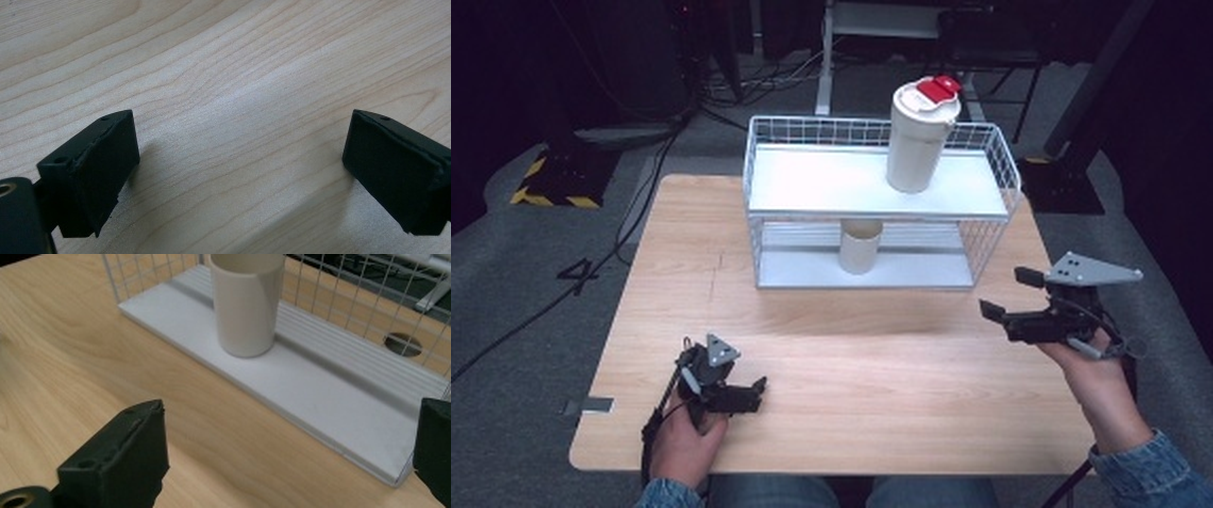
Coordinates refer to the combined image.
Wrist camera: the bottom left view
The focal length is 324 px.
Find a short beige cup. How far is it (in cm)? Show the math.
Pixel: (245, 297)
Opposite edges: (212, 298), (279, 298)
Size in pixels = 279 - 212 = 67 px
Actual size ≈ 6.6 cm
Distance from the camera = focal length · actual size / size in pixels = 324 · 6.6 / 67 = 31.9 cm
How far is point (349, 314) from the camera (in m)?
0.46
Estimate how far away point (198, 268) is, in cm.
49.3
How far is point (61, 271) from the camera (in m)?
0.50
